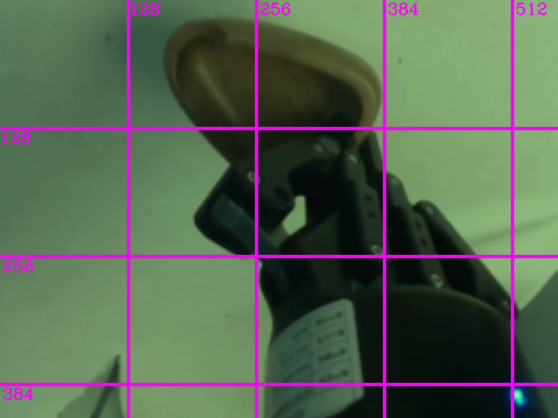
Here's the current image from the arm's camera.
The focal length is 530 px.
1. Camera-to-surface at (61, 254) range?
37.7 cm
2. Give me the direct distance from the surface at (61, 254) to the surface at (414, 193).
27.3 cm
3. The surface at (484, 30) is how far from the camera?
33.8 cm
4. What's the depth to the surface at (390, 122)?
37.1 cm
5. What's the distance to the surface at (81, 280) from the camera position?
40.1 cm
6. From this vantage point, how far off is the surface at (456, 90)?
36.7 cm
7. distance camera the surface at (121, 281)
41.4 cm
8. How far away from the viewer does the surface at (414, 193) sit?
43.2 cm
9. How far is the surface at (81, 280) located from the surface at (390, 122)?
25.5 cm
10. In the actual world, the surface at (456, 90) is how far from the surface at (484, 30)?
4.3 cm
